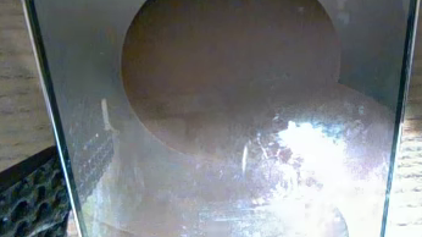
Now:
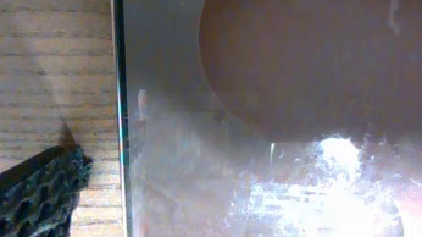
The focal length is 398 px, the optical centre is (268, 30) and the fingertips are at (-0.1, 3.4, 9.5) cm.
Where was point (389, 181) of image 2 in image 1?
[324, 183]
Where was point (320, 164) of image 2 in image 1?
[257, 177]
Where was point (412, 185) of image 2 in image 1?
[346, 184]
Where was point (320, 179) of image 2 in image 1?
[261, 191]
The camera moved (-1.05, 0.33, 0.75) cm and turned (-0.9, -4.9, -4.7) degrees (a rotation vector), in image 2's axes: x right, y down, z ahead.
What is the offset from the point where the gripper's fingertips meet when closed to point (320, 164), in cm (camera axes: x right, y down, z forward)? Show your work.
Same point in image 1: (257, 177)
Lens distortion: small
Corrected for the turn = (257, 177) rotated by (0.9, 4.9, 4.7) degrees = (279, 170)
Parallax in x = 279 - 320 = -41 px
Pixels from centre = 279 - 268 = 11 px
Depth = (focal length * move right - pixels from centre * move ahead) / parallax = (398 * (-1.05) - 11 * 0.75) / (-41) = (-417.9 - 8.25) / (-41) = -426.15 / (-41) = 10.4 cm
Right of the camera = (x - centre x) * depth / focal length = (320 - 268) * 10.4 / 398 = 1.4 cm
Down from the camera = (y - centre y) * depth / focal length = (164 - 30) * 10.4 / 398 = 3.5 cm
From the fingertips = (right, down, depth) - fingertips = (1.4, 3.5, 10.4) - (-0.1, 3.4, 9.5) = (1.5, 0.1, 0.9) cm
Would the fingertips close on that exact spot? maybe
